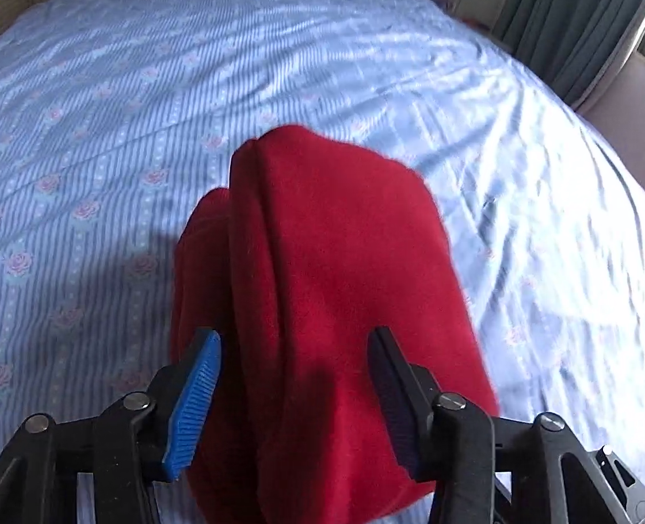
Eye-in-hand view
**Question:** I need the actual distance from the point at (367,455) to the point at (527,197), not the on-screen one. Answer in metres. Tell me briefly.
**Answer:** A string stretched from the point at (367,455) to the point at (527,197) would measure 0.420 metres.

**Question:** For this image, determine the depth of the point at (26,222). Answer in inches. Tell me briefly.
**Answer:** The distance from the camera to the point at (26,222) is 8.4 inches.

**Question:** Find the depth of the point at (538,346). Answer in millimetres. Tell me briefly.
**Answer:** The z-distance from the camera to the point at (538,346) is 285 millimetres.

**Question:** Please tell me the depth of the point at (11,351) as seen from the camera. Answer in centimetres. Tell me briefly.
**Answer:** From the viewpoint of this photo, the point at (11,351) is 16.3 centimetres away.

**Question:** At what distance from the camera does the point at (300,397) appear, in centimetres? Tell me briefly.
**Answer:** The range from the camera to the point at (300,397) is 11.7 centimetres.

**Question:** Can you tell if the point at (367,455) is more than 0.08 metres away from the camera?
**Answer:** yes

